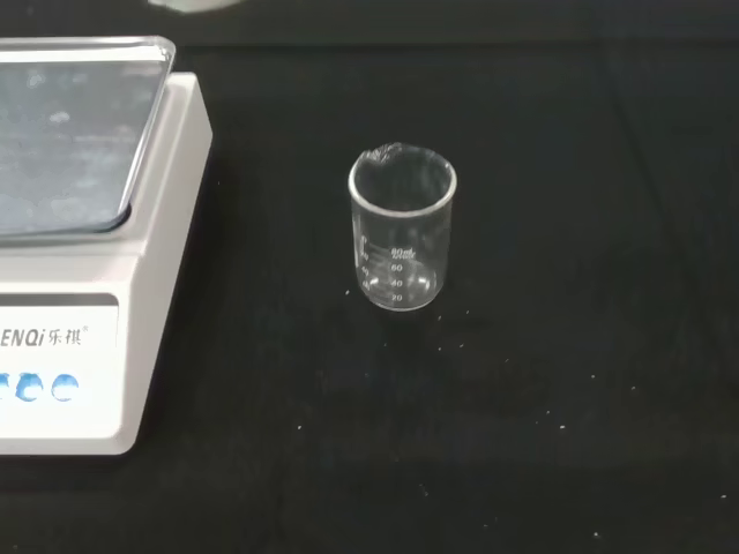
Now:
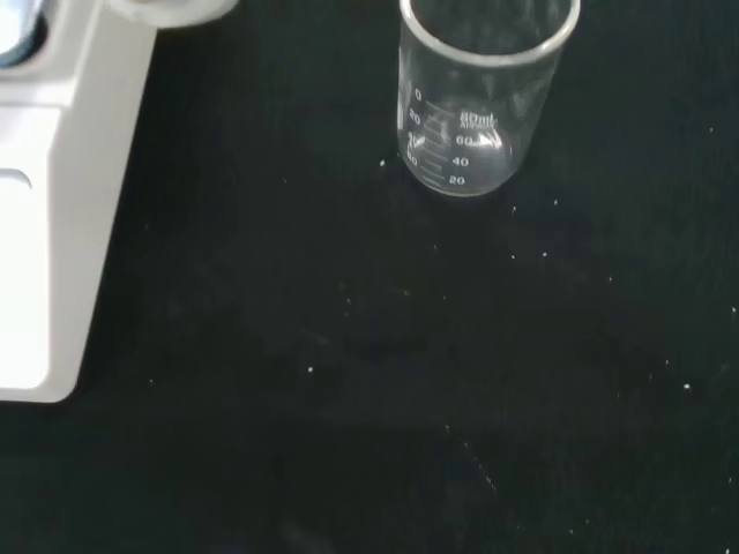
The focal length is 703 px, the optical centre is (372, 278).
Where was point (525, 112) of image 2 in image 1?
[433, 247]
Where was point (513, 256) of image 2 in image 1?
[439, 348]
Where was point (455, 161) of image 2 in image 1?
[393, 283]
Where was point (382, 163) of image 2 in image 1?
[347, 292]
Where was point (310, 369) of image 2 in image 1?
[299, 427]
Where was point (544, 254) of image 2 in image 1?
[461, 345]
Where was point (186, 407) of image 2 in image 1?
[212, 456]
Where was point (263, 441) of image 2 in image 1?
[266, 476]
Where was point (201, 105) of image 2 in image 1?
[222, 261]
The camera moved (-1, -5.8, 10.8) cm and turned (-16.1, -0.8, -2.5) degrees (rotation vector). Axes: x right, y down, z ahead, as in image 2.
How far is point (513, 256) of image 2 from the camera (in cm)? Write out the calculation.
Same point in image 1: (439, 348)
Lens distortion: small
Corrected for the turn = (439, 348) rotated by (16.1, 0.8, 2.5) degrees = (451, 152)
Shift in y = 152 - 256 = -104 px
Pixels from centre = 152 - 278 = -126 px
Depth = (focal length * move down - pixels from centre * move ahead) / shift = (703 * (-5.8) - (-126) * 10.8) / (-104) = (-4077.4 - (-1360.8)) / (-104) = -2716.6 / (-104) = 26.1 cm
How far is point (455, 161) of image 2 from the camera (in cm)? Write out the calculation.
Same point in image 1: (393, 283)
Lens distortion: small
Corrected for the turn = (393, 283) rotated by (16.1, 0.8, 2.5) degrees = (408, 82)
Shift in y = 82 - 161 = -79 px
Pixels from centre = 82 - 278 = -196 px
Depth = (focal length * move down - pixels from centre * move ahead) / shift = (703 * (-5.8) - (-196) * 10.8) / (-79) = (-4077.4 - (-2116.8)) / (-79) = -1960.6 / (-79) = 24.8 cm
